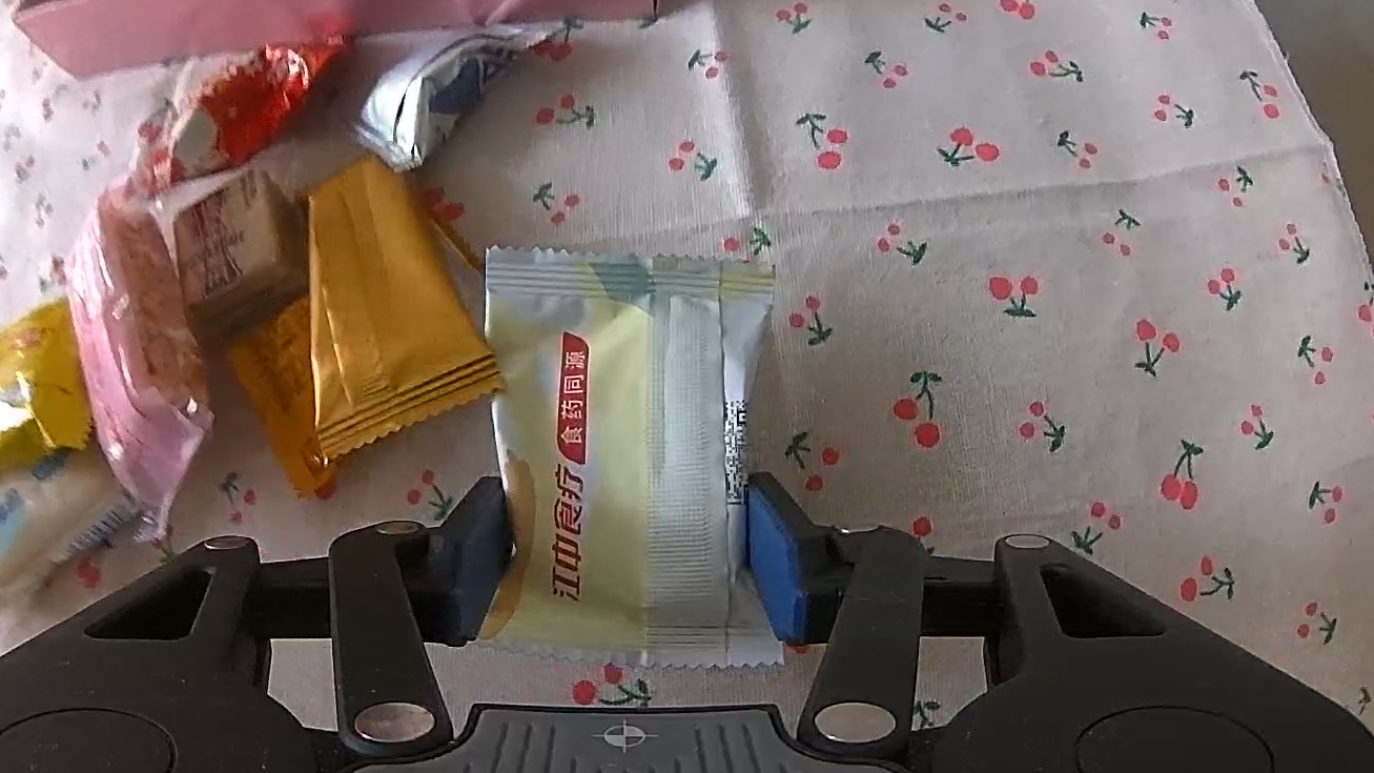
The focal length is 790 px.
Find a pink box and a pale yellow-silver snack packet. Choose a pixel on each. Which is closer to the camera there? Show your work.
Pink box: at (89, 7), depth ~ 22.2 cm
Pale yellow-silver snack packet: at (627, 359), depth ~ 12.5 cm
Depths: 12.5 < 22.2
Closer to the camera: pale yellow-silver snack packet
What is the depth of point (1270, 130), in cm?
18.0
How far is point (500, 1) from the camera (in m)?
0.229
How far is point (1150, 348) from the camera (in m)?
0.173
